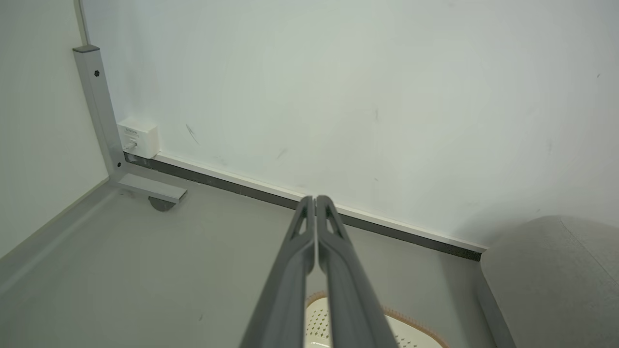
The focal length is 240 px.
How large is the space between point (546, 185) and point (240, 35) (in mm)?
881

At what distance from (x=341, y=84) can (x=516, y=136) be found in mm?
447

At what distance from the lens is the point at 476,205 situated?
0.70m

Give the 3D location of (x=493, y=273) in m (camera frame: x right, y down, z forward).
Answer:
(0.474, 0.235, 0.595)

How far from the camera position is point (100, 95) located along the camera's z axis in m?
0.49

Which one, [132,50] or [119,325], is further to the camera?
[132,50]

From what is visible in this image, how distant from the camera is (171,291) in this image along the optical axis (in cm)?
50.7

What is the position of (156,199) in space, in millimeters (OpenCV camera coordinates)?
(-418, 44, 636)

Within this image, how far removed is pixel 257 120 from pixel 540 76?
2.157ft

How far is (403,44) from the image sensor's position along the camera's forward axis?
1.604ft

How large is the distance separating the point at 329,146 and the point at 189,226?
1.454 ft

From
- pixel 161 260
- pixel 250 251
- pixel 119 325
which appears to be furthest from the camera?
pixel 250 251

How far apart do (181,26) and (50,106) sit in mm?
308

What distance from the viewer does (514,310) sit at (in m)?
0.51

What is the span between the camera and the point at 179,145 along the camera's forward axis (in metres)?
0.72

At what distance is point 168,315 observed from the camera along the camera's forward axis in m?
0.47

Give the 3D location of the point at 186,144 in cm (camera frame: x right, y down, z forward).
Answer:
(-37.5, -11.9, 71.1)

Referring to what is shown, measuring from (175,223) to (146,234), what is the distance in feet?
0.24

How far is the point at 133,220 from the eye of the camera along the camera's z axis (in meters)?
0.61

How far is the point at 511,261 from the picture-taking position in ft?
1.83

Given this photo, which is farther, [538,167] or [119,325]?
[538,167]

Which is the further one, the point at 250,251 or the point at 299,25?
the point at 250,251

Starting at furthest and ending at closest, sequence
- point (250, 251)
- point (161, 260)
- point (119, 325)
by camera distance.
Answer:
point (250, 251), point (161, 260), point (119, 325)
